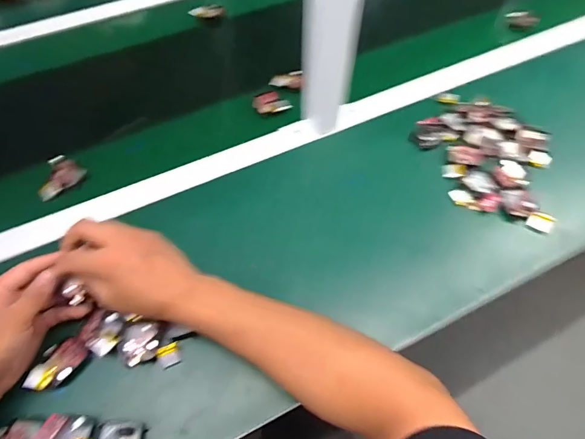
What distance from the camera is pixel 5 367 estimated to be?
0.356 meters

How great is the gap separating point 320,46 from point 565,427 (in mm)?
1156

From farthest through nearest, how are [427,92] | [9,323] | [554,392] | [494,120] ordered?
[554,392] > [427,92] > [494,120] > [9,323]

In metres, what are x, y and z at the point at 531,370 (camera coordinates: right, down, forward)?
(0.683, 0.432, 1.122)

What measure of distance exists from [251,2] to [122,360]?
2.321 feet

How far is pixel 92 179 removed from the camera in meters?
0.533

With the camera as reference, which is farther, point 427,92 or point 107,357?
point 427,92

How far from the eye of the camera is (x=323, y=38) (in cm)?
45.8

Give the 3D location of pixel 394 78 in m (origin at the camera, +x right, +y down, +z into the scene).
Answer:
(0.194, -0.269, 0.748)

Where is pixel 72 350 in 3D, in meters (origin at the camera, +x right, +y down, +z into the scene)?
(-0.228, 0.136, 0.407)

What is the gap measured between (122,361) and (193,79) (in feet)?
1.902

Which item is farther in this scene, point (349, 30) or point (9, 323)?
point (349, 30)

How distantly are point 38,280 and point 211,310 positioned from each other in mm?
175

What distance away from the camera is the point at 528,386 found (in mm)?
1115

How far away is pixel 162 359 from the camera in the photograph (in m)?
0.404

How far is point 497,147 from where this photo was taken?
0.548 meters

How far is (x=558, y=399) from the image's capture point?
105.8cm

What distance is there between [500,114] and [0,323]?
64.9 cm

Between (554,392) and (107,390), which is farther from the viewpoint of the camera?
(554,392)

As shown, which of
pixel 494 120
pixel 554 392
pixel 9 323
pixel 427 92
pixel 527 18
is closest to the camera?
pixel 9 323

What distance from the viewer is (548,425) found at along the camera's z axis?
1.052 m

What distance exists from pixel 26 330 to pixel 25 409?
8.1 cm

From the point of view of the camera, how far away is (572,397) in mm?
1040
